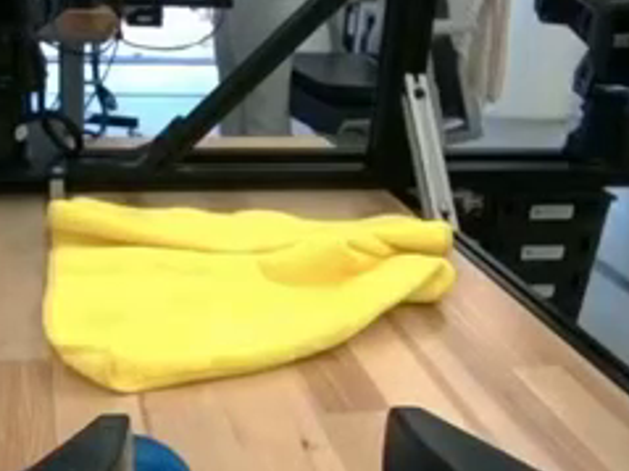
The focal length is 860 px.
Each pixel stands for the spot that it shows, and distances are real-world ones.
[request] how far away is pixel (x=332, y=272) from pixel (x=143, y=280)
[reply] The real-world distance between pixel (x=143, y=280) and pixel (x=332, y=272) is approximately 5.2 inches.
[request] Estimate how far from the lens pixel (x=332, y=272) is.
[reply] The distance between the lens and pixel (x=332, y=272) is 23.6 inches.
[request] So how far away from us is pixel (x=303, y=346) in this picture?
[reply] Pixel (x=303, y=346) appears at a camera distance of 19.8 inches.
